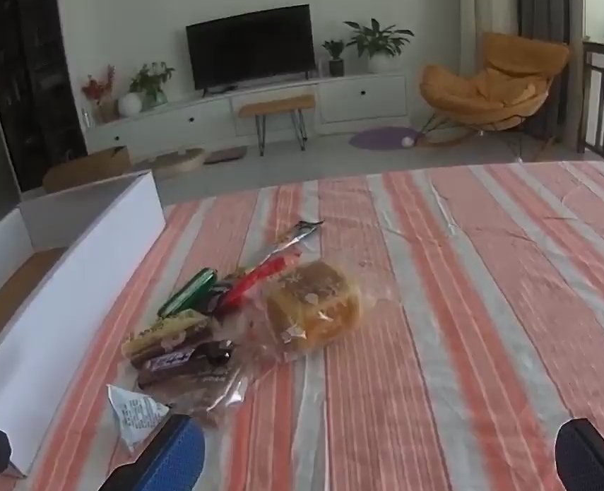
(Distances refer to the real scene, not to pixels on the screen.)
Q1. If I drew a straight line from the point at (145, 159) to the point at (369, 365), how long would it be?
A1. About 299 cm

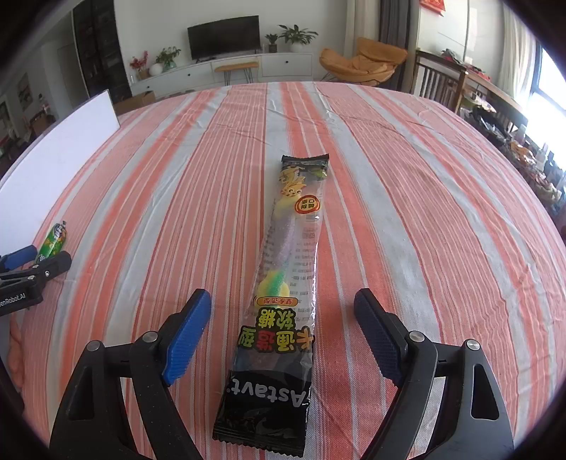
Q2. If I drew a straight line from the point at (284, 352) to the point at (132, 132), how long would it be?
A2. About 42 cm

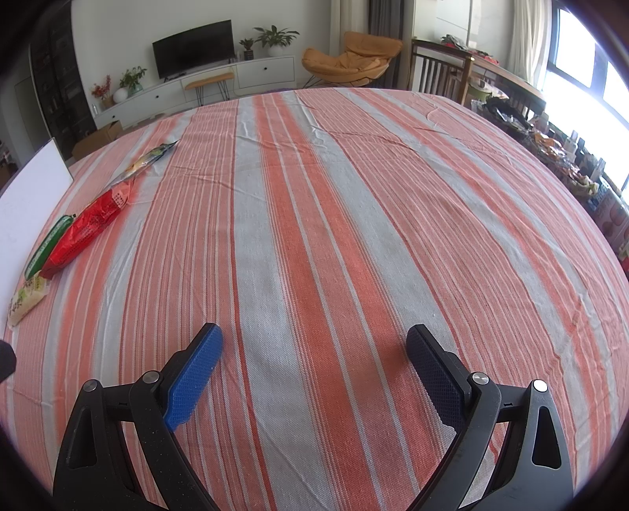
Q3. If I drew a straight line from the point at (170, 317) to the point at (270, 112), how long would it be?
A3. About 31 cm

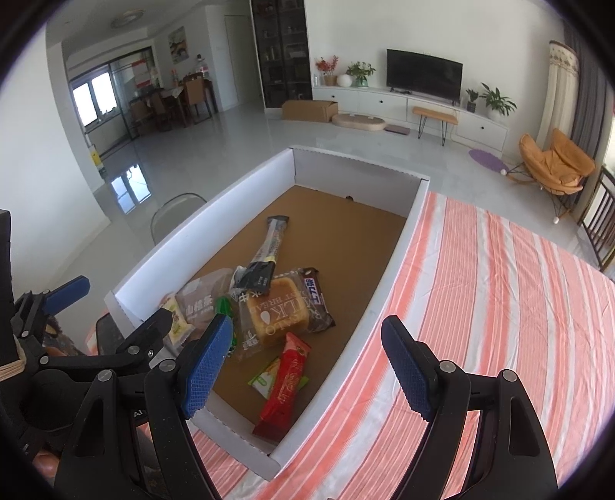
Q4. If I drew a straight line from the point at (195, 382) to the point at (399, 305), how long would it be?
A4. About 31 cm

